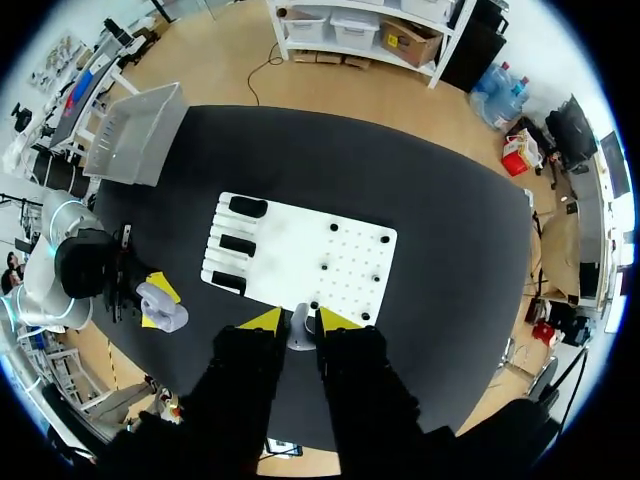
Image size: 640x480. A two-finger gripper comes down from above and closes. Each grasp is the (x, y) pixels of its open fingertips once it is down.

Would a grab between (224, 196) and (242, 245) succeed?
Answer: No

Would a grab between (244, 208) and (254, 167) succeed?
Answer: No

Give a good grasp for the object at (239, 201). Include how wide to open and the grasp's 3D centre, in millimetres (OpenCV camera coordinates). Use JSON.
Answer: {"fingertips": [[247, 223], [256, 194]], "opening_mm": 48, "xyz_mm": [-87, -38, 322]}

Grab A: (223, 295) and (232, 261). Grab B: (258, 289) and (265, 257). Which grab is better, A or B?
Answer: A

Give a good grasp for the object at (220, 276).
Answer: [[231, 293], [236, 268]]

